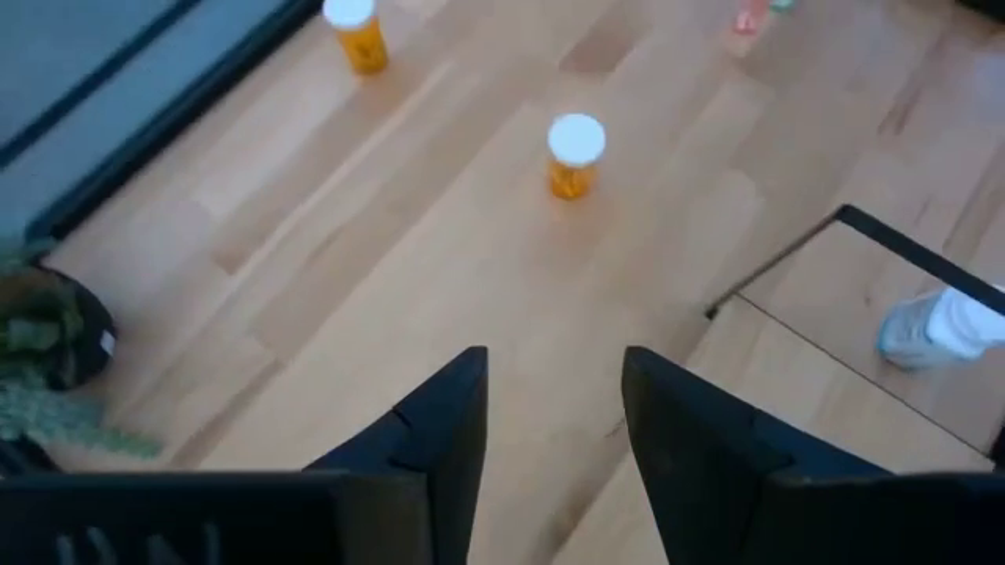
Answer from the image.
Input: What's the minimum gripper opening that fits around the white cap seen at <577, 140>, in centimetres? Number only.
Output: 4.4
